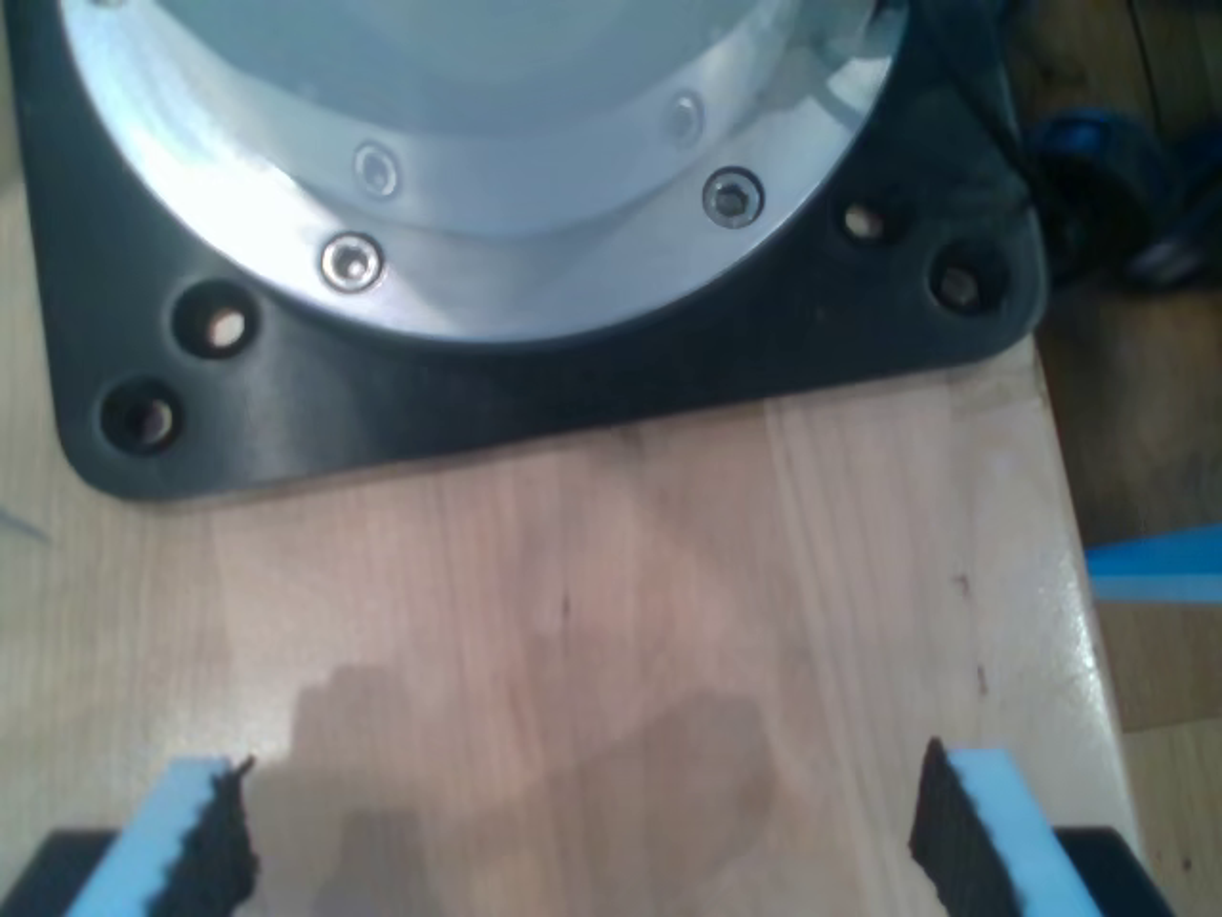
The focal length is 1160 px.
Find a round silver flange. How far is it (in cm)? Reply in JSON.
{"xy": [518, 213], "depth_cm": 12.3}
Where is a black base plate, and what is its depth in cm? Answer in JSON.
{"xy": [575, 402], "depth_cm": 16.5}
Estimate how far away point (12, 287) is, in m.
0.178
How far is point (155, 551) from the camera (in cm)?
17.7
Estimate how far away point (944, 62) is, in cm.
16.2
